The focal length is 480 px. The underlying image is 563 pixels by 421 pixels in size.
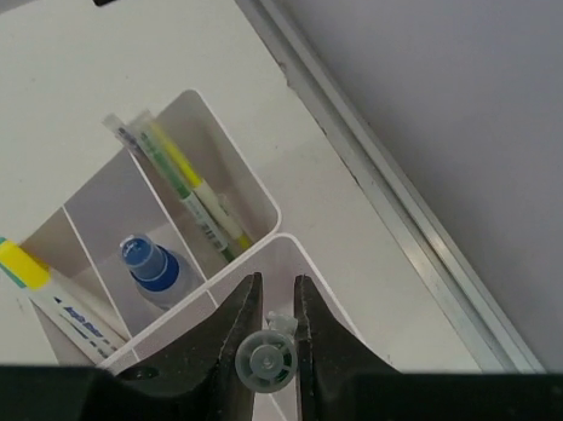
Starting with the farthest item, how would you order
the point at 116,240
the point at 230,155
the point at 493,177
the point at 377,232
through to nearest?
the point at 377,232
the point at 116,240
the point at 493,177
the point at 230,155

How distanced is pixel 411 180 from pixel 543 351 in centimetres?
17.2

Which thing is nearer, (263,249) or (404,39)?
(263,249)

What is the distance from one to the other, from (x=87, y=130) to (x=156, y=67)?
0.081 m

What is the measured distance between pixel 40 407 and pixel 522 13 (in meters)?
0.276

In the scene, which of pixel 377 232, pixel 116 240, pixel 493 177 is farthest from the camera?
pixel 377 232

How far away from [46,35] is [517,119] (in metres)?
0.398

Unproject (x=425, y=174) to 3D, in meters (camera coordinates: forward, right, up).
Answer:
(0.392, 0.120, 0.030)

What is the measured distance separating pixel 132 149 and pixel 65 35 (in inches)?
9.45

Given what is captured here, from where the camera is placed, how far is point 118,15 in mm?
444

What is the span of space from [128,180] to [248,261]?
0.360 ft

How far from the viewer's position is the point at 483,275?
37.9 cm

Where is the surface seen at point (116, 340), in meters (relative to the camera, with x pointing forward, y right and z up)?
(0.307, -0.107, -0.085)

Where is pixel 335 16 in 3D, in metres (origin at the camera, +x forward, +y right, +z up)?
(0.407, 0.046, 0.164)

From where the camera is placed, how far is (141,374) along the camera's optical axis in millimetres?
74

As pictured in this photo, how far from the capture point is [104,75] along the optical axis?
0.421m

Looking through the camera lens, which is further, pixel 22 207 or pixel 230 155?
pixel 22 207

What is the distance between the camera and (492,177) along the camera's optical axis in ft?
1.050

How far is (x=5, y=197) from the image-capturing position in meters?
0.381

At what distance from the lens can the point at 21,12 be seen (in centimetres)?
44.7

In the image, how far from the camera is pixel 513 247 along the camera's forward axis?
333 mm

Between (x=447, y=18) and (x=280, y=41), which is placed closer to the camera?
(x=447, y=18)

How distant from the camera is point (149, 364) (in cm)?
8.0
